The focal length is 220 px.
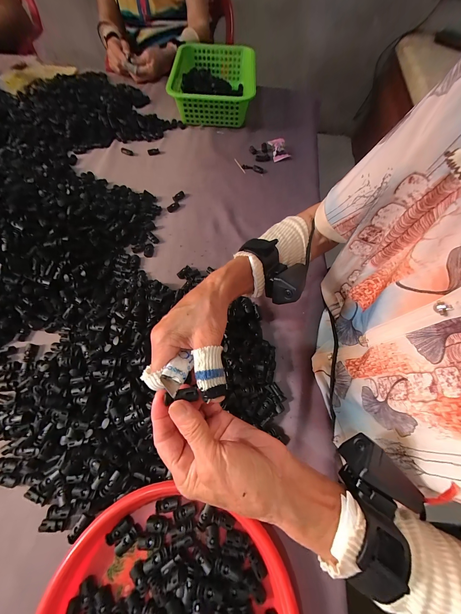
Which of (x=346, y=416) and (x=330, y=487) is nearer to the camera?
(x=330, y=487)

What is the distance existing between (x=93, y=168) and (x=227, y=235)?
0.371 metres

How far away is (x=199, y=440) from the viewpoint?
16.7cm

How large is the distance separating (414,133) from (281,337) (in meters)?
0.274

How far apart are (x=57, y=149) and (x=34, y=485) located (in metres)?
0.679

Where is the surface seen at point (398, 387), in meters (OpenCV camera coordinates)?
(0.169, 0.081, 0.223)

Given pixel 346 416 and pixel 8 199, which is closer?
pixel 346 416

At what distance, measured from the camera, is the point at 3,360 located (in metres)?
0.333

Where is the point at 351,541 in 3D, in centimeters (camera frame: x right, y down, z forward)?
(8.6, 16.7, 15.8)

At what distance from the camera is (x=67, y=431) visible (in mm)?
279

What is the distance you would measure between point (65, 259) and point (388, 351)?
1.561 ft

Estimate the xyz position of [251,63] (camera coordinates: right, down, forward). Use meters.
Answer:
(0.062, -0.727, 0.661)

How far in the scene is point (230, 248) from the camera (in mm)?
451

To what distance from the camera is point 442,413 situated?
7.11 inches

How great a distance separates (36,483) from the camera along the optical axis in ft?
0.897

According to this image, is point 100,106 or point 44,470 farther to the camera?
point 100,106

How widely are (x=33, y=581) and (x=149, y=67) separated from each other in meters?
1.099

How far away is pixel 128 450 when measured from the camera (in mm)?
277

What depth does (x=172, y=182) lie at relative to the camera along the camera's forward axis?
519 millimetres

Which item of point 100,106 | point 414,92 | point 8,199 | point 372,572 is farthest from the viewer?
point 414,92

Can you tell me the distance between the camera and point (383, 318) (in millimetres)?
230

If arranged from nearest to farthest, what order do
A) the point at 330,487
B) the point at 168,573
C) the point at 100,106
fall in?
the point at 330,487, the point at 168,573, the point at 100,106

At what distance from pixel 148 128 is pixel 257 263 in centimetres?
58.1
